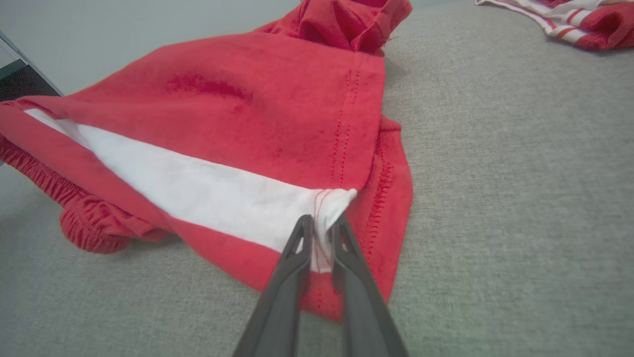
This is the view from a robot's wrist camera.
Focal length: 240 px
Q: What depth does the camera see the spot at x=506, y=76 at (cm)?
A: Roughly 14.7 centimetres.
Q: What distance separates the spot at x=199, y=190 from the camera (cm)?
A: Estimated at 12.4 centimetres.
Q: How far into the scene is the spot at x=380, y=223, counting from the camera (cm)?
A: The camera is 10.3 centimetres from the spot at x=380, y=223.
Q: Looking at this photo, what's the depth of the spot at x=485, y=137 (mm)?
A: Its depth is about 121 millimetres.
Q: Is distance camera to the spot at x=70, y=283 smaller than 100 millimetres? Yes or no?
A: No.
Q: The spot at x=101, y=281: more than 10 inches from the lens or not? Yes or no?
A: No.
